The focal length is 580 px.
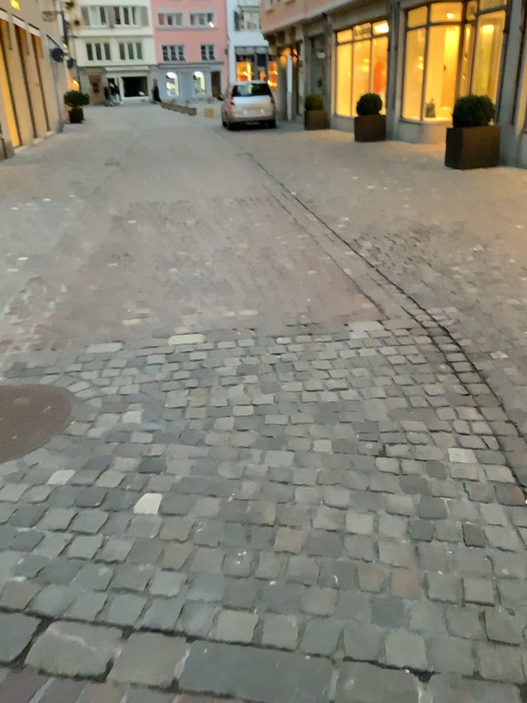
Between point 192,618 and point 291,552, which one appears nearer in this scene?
point 192,618

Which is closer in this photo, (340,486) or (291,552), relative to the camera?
(291,552)

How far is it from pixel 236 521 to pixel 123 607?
46 centimetres

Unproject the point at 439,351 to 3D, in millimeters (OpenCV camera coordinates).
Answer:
(965, 42, 3182)

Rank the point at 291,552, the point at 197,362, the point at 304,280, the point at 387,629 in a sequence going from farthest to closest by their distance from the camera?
1. the point at 304,280
2. the point at 197,362
3. the point at 291,552
4. the point at 387,629

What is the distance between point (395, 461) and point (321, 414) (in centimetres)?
45

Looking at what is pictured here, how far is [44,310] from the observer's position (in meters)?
4.12

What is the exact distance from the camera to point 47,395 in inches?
112

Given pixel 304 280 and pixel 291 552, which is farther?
pixel 304 280

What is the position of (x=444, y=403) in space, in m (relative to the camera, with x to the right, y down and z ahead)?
(0.83, 0.27, 2.65)

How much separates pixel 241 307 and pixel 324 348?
895 mm

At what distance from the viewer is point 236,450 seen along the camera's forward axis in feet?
7.64

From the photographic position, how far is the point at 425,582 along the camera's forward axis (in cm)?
166

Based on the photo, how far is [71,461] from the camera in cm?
230

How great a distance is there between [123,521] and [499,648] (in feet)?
3.85

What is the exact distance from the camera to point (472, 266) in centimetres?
451

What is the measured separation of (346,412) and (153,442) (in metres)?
0.85

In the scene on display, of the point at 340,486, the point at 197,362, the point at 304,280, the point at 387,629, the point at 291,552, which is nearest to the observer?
the point at 387,629

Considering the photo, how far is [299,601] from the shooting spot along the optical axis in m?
1.62

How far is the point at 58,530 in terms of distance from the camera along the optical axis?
75.4 inches

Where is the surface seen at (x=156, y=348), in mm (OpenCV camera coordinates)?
(-604, 28, 3326)

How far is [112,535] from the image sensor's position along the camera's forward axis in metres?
1.88

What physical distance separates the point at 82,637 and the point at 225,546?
1.59 feet
